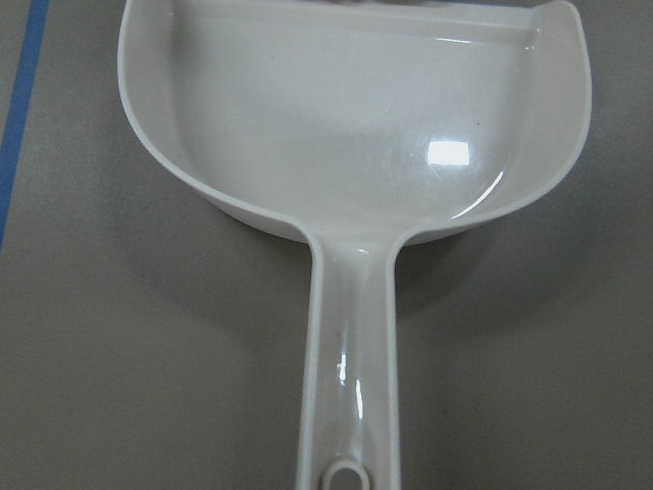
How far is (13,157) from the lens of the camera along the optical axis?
0.796 ft

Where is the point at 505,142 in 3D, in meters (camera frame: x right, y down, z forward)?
(0.096, -0.057, 0.256)

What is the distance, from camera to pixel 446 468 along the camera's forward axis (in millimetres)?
219

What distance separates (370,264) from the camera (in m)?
0.192

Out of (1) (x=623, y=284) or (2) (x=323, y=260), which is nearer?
(2) (x=323, y=260)

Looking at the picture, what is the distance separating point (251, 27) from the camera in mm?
264

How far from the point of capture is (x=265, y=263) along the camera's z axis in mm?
237

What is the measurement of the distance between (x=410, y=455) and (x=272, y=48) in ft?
0.727

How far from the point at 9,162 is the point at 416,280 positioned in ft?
0.709

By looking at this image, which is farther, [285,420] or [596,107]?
[596,107]

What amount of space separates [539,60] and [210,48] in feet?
0.602

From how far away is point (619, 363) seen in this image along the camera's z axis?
0.236 m

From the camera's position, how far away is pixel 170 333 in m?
0.227

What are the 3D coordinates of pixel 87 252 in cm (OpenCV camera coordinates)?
(-11.8, 0.2, 23.3)

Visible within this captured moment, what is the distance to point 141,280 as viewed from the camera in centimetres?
23.2

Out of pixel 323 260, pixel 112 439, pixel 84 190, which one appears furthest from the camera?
pixel 84 190

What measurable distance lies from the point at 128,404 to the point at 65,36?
200mm

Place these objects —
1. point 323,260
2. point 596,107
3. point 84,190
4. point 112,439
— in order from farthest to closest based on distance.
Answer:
point 596,107 > point 84,190 > point 112,439 > point 323,260

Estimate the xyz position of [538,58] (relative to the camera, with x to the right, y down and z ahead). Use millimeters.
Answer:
(119, -107, 268)

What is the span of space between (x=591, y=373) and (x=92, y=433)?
23.8 cm

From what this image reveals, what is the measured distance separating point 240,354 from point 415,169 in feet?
0.424

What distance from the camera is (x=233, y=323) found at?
0.229m

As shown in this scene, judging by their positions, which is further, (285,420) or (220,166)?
(220,166)
